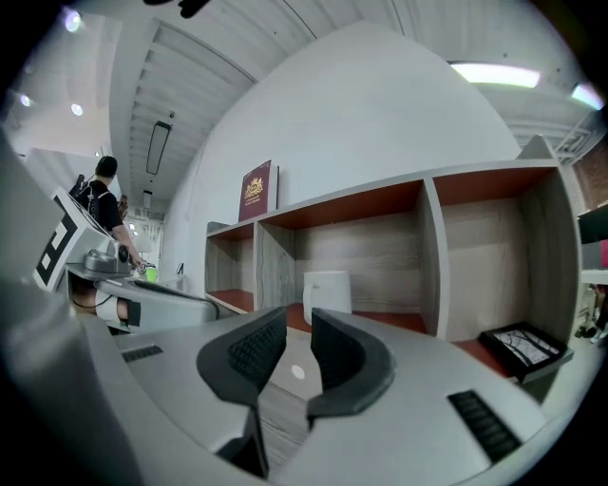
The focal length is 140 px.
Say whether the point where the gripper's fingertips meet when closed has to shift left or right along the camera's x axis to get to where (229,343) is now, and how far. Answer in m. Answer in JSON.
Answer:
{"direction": "left", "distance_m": 0.026}

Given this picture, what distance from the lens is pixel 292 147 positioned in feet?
1.486

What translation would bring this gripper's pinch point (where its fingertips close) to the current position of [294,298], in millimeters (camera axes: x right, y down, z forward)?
(-16, 106, 266)

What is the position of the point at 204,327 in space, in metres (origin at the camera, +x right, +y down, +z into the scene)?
(-0.054, 0.047, 0.062)

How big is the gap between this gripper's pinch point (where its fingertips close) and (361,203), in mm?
185

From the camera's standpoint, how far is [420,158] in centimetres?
23.2

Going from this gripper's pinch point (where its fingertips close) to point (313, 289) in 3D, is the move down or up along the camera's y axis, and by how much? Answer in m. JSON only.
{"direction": "down", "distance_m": 0.026}

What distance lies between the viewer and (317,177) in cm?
37.7

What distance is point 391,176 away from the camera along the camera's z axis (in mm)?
267

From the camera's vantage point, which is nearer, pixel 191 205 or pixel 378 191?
pixel 378 191

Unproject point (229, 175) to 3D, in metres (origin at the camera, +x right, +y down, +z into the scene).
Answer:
(-0.418, -0.366, 0.718)

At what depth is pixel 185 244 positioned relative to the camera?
1.129m

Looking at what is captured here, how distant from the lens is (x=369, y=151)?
30.0 cm

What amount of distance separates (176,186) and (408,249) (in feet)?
12.425

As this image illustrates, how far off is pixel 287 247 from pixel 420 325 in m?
0.327

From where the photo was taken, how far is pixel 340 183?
0.335 meters

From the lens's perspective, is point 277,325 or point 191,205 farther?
point 191,205

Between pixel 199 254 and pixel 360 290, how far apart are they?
40.00 inches

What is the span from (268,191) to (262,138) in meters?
0.394

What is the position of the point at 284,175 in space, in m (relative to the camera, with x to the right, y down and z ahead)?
(-0.064, -0.217, 0.454)

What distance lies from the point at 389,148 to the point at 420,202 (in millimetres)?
189

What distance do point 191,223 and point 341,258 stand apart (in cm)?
133.2

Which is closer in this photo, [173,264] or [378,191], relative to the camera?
[378,191]

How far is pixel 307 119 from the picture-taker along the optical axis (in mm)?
432

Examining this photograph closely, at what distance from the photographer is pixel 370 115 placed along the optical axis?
0.301 m

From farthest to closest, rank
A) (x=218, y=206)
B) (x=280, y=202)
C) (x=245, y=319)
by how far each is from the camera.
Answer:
(x=218, y=206) → (x=280, y=202) → (x=245, y=319)

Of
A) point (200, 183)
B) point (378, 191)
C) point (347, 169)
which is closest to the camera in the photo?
point (378, 191)
